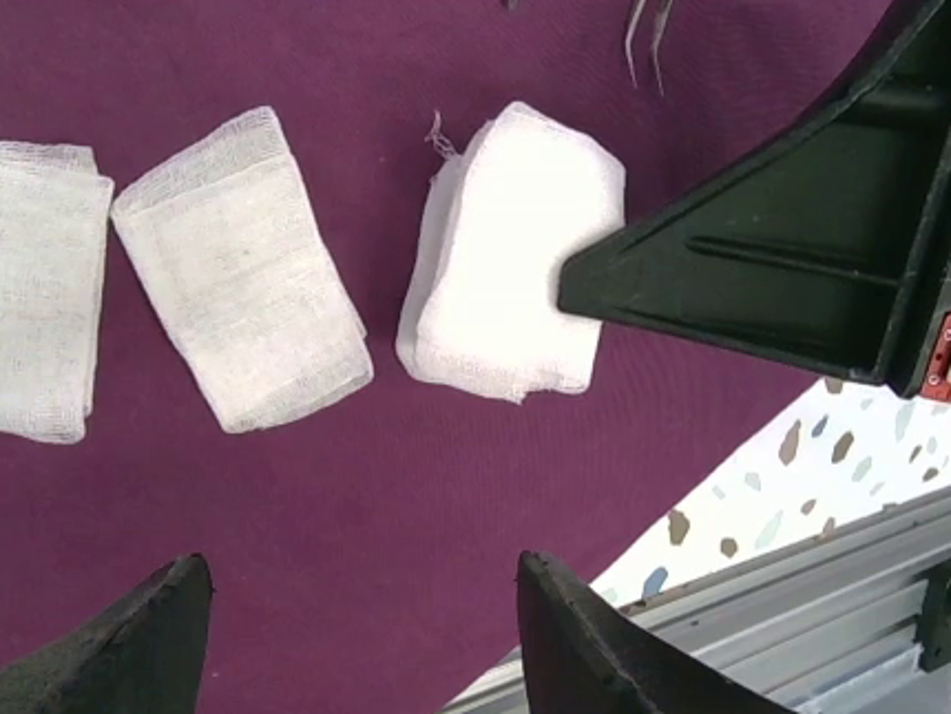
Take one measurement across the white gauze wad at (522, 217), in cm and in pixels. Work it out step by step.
Real span ≈ 7.4 cm
Opposite edges: (485, 396), (543, 117)
Span in the image = √((543 − 485)² + (396 − 117)²) = 285 px
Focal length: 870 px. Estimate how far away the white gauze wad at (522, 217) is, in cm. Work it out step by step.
Distance from the camera = focal length × real span ÷ span in the image = 870 × 7.4 ÷ 285 = 22.6 cm
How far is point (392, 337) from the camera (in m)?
0.25
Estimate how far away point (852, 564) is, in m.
0.44
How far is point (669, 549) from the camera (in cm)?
35.6
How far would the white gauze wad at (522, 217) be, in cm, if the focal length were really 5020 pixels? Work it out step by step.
Distance from the camera = focal length × real span ÷ span in the image = 5020 × 7.4 ÷ 285 = 130.3 cm
